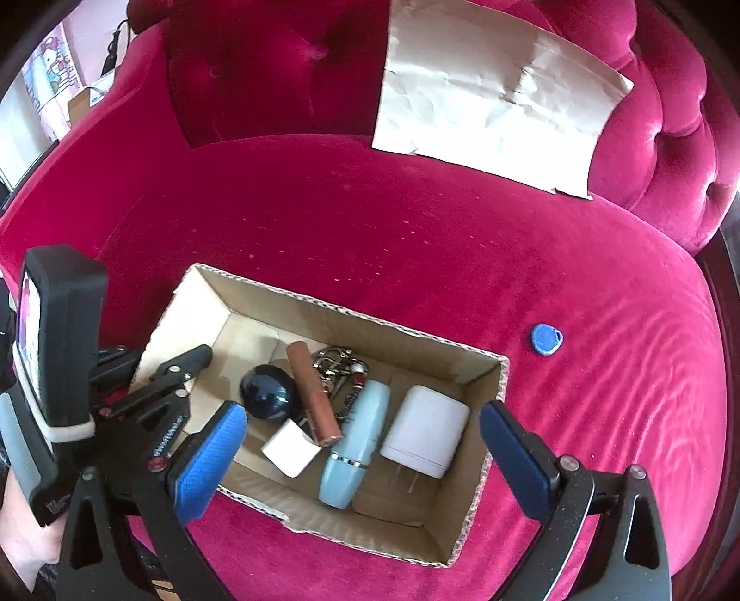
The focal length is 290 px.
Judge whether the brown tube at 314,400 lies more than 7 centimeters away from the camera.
yes

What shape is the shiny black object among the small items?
Round, like a ball

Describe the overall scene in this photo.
An open cardboard box holding several small items sits on a deep pink, velvety tufted sofa. A black gripper with blue pads reaches in from the bottom of the view, and a small blue object lies on the seat to the right. A creased sheet of paper or card leans against the sofa's back.

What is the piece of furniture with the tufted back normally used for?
It is normally used for sitting on.

